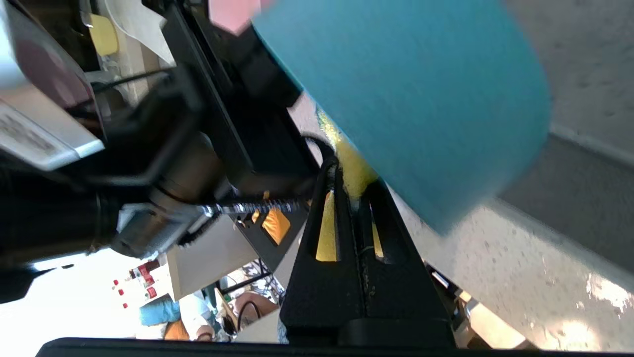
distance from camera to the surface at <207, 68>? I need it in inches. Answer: 6.1 inches
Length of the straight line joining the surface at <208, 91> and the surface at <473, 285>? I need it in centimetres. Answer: 29.5 centimetres
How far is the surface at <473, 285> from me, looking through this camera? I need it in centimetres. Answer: 30.8 centimetres
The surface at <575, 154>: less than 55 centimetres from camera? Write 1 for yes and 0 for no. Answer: 1
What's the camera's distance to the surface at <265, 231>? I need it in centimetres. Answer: 58.3 centimetres
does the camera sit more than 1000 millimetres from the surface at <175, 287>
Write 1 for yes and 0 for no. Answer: 1
